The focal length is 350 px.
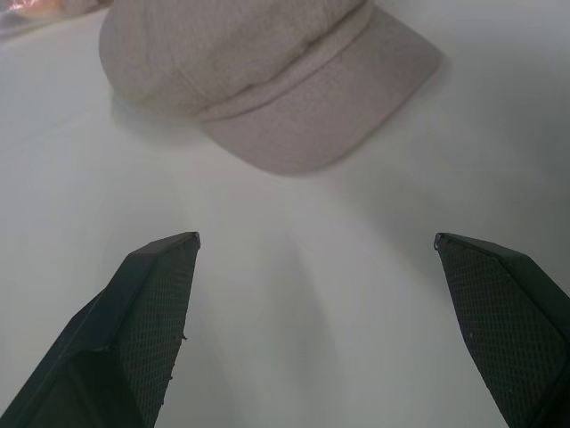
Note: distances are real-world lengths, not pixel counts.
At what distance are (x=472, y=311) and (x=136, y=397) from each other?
77 millimetres

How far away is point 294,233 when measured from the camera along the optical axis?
0.21m

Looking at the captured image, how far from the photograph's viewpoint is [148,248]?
82mm

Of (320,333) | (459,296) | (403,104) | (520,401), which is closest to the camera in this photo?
(520,401)

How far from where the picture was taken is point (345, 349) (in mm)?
163

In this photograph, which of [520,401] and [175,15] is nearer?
[520,401]

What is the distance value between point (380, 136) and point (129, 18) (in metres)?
0.17

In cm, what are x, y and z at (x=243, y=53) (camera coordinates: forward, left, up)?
(19.9, 2.4, 9.2)

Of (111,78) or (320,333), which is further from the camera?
(111,78)

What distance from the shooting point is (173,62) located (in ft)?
0.67

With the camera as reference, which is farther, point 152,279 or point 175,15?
point 175,15

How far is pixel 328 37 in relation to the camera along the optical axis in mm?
221

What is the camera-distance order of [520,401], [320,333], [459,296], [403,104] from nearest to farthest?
[520,401]
[459,296]
[320,333]
[403,104]

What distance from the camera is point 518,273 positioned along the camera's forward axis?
70mm

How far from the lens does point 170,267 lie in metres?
0.08

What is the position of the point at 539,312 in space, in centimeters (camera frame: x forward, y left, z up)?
(6.2, -4.6, -1.7)

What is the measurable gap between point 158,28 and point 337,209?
148 mm

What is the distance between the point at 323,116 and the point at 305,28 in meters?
0.06

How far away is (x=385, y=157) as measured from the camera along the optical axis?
222 mm

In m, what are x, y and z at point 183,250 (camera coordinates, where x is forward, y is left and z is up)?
(0.091, 0.026, -0.009)

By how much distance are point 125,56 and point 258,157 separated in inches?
4.21

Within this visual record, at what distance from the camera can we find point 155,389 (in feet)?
0.23

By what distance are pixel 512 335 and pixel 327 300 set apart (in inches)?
4.56
